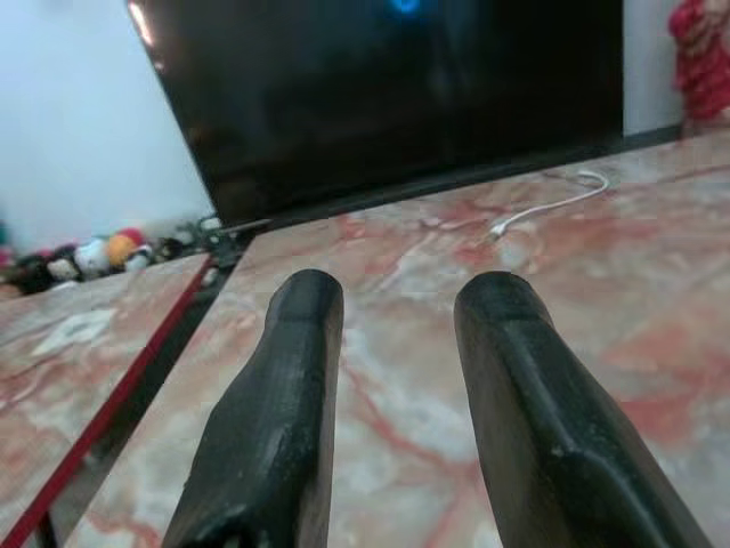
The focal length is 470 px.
- Find the depth of point (49,402). In m, please.
- about 0.522 m
- If I'm looking through this camera, how far away is point (706,91)? In m, please.
- about 1.009 m
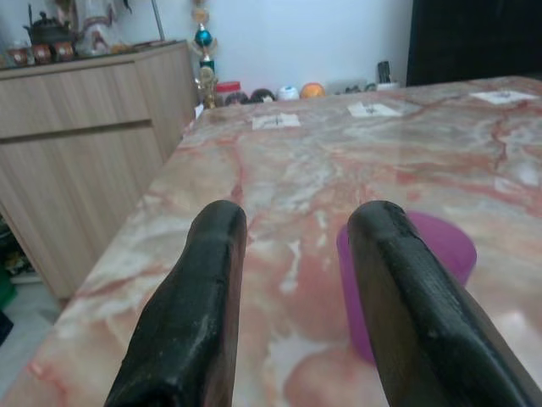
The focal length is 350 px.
- Find the depth of point (98,272). In m, please.
- about 0.334 m
- If I'm looking through this camera, how far away is point (455,162)? In m, please.
- about 0.473 m
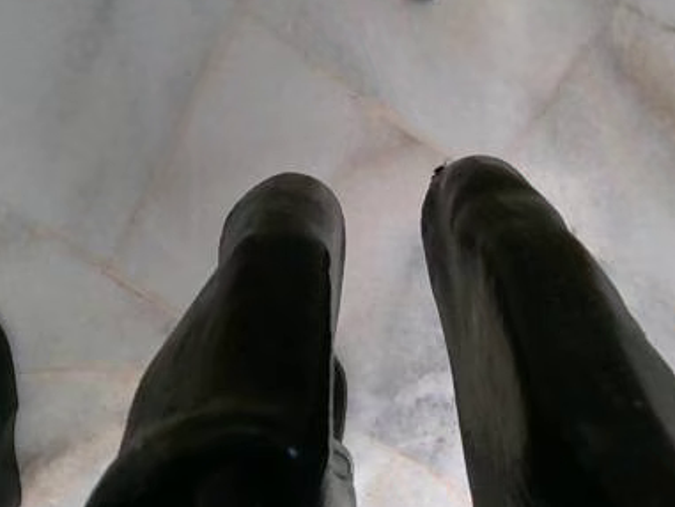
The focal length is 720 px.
- Find the depth of point (519,2). In m, please.
- about 0.637 m
- If I'm looking through this camera, how far away is point (298,114)? In m, please.
- about 0.639 m
